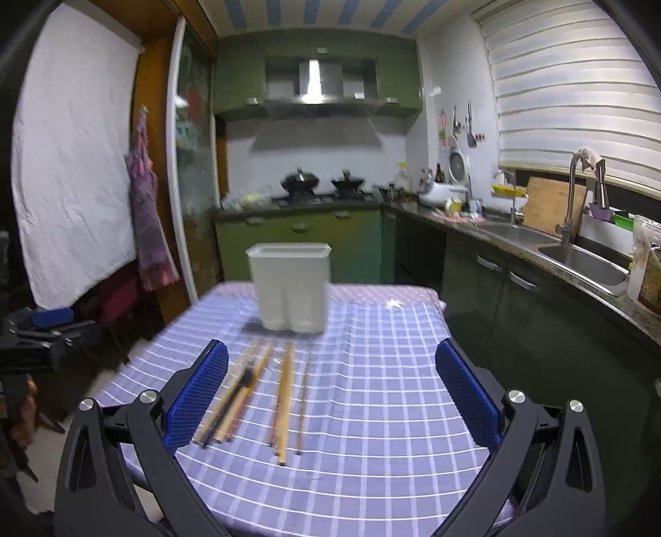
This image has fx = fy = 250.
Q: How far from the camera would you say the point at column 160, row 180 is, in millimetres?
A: 1119
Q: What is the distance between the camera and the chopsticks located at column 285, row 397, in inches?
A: 13.0
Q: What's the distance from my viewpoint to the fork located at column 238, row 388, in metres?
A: 0.342
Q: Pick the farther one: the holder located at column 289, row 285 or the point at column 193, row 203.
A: point at column 193, row 203
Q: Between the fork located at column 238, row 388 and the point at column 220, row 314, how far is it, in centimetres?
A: 26.1
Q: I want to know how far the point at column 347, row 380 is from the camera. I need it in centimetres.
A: 36.1
